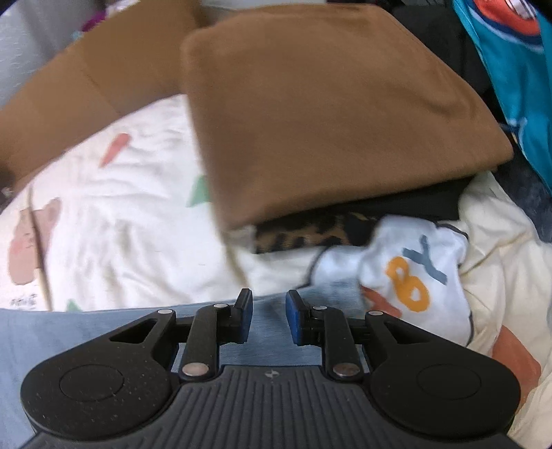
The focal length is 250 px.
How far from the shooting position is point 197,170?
0.866ft

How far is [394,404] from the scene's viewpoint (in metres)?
0.042

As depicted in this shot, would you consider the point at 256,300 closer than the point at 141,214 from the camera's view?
Yes

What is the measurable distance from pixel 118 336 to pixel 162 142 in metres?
0.315

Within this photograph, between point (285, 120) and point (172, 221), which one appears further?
point (172, 221)

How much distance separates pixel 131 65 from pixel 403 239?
466 mm

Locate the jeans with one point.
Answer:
(104, 326)

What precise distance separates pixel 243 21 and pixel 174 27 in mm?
166

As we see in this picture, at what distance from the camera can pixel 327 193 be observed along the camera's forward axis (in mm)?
164

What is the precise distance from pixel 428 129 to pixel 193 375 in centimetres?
20.8

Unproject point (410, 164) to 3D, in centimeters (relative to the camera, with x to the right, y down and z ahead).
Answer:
(9.6, -5.1, 15.7)

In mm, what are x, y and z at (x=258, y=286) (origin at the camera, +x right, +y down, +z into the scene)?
(-11, 37, 188)

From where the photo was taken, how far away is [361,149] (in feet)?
0.528

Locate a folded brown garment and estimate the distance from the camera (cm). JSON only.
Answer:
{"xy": [325, 114], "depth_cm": 16.3}

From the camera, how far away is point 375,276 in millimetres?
177

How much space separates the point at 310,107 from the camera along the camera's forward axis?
0.539 ft

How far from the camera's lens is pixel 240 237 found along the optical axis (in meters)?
0.198

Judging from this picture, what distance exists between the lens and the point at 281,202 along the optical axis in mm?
168

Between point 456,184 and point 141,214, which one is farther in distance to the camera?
point 141,214
